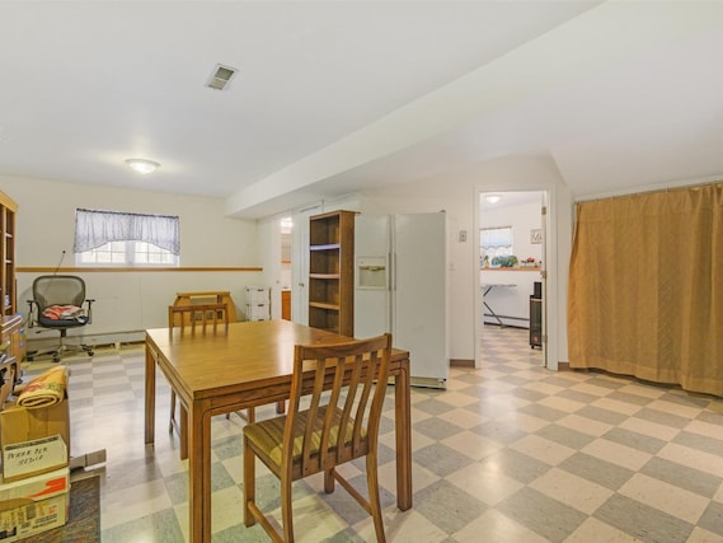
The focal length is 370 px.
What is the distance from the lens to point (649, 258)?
3.56 metres

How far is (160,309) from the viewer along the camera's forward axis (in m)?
5.77

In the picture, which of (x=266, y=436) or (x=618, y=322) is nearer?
(x=266, y=436)

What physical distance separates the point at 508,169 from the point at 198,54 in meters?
3.33

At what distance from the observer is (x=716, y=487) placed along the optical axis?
193 cm

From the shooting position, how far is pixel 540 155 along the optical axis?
403cm

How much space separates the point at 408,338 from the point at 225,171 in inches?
122

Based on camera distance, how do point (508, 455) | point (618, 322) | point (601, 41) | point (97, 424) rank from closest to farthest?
point (601, 41), point (508, 455), point (97, 424), point (618, 322)

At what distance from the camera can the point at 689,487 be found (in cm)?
193

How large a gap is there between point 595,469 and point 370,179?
114 inches

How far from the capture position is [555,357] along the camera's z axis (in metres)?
4.13

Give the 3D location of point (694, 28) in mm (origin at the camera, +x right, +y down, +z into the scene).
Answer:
(1364, -996, 1523)

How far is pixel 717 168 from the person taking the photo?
3.16m

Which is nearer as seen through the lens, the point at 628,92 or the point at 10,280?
the point at 628,92

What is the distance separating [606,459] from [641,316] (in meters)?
2.02

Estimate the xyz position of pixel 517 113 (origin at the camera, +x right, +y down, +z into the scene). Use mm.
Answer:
(930, -940, 2197)

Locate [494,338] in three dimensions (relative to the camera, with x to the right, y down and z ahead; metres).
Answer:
(2.17, 1.09, 5.99)

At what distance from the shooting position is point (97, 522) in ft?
5.36

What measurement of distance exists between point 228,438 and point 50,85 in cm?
266

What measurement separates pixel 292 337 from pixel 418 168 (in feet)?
6.40

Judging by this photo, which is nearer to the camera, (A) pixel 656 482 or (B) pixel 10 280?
(A) pixel 656 482

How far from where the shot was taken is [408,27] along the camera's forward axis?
73.7 inches

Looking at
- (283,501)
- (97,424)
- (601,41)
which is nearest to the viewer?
(283,501)
